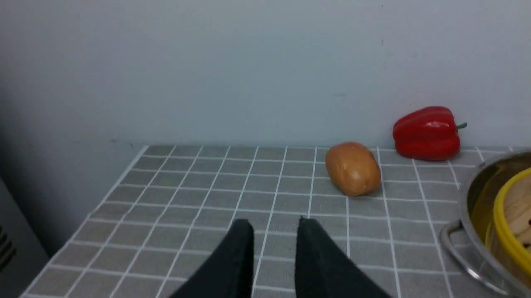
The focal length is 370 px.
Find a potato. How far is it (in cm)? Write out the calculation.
Location: (353, 169)
Edge pixels: (343, 143), (363, 194)
Span in the image = √((363 − 343)² + (194 − 143)²) = 55 px
Physical span ≈ 7.2 cm
Distance = focal length × physical span ÷ span in the image = 370 × 7.2 ÷ 55 = 48.4 cm
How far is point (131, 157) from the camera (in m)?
0.684
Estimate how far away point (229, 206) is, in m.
0.491
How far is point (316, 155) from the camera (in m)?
0.580
